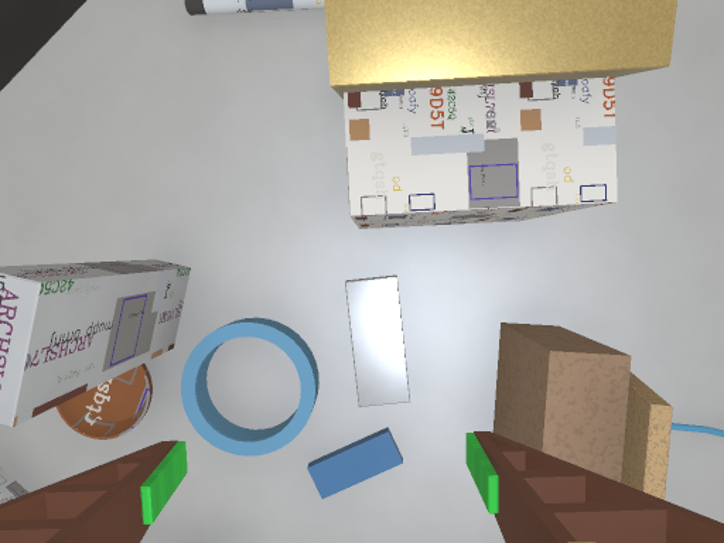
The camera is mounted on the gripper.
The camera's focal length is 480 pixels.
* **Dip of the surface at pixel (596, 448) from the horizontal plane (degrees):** 0
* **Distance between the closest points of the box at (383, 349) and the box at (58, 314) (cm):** 11.8
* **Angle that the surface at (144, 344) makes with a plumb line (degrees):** 0
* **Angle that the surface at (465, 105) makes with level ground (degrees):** 0
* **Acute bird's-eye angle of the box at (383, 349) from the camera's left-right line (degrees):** 84
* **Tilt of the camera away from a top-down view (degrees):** 3
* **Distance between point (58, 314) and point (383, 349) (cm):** 20.4
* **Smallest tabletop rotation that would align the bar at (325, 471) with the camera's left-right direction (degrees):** 25
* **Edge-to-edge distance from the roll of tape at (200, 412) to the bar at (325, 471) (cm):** 2.7
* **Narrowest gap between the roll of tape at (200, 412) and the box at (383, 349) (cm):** 2.8
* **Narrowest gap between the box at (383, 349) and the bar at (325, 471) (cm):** 2.2
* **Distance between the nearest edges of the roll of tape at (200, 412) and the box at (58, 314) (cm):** 1.9
